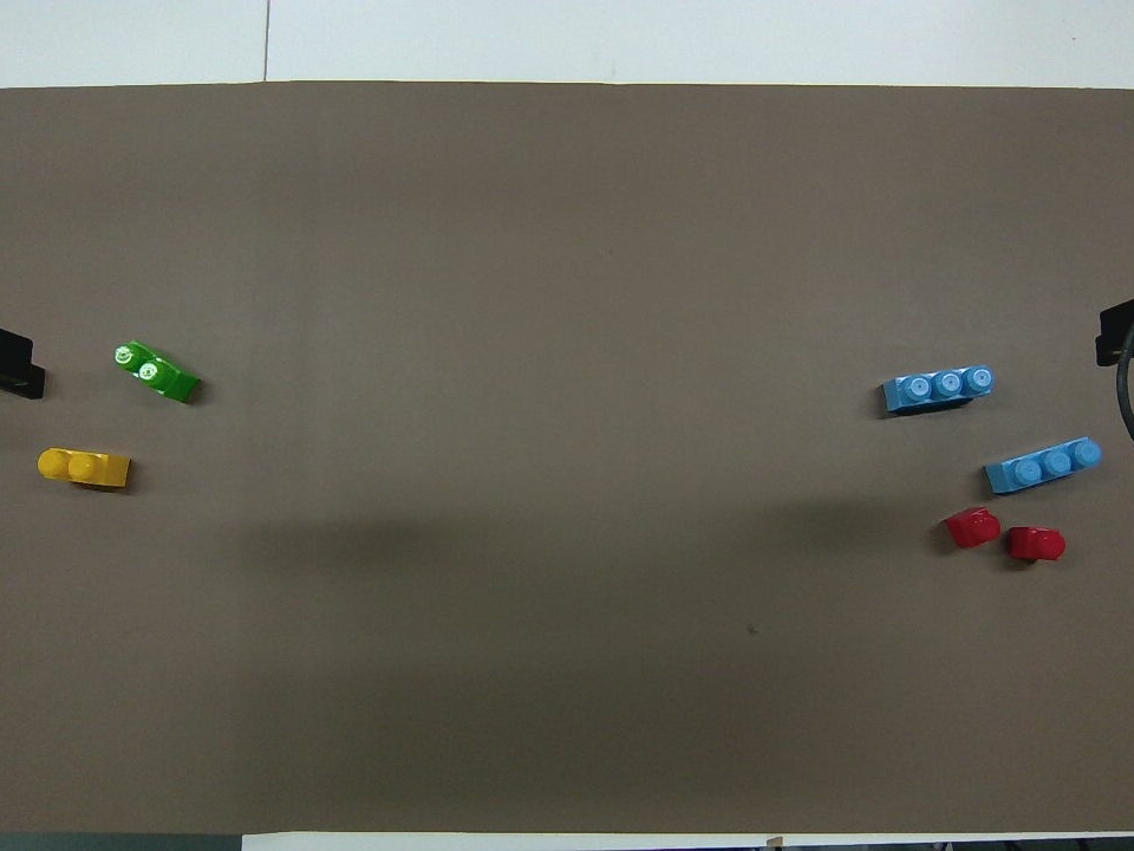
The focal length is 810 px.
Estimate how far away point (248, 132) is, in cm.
88.9
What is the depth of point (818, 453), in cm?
85.3
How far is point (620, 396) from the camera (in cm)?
86.4
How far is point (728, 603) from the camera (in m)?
0.839
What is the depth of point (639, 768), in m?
0.815
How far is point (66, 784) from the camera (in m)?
0.808
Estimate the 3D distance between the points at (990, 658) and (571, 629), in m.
0.435
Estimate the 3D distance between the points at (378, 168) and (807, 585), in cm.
64.4
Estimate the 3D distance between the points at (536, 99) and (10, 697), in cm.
83.0
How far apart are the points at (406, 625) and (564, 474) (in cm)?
22.5
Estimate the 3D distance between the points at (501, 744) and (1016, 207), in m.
0.792
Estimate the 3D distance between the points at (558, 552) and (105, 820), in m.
0.521
